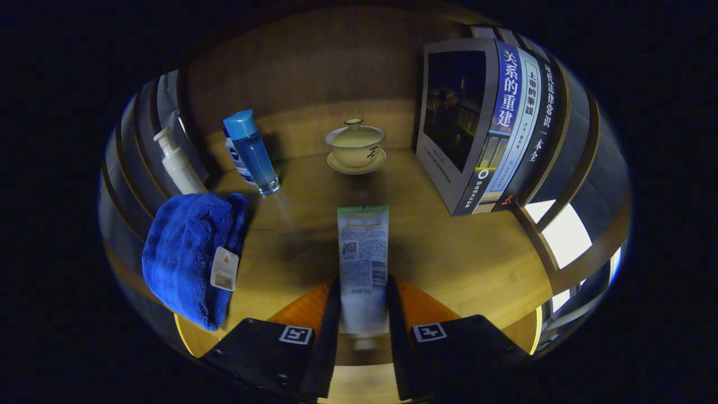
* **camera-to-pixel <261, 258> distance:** 7.1 inches
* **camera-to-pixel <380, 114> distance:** 11.1 inches
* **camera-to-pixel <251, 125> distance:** 6.8 inches
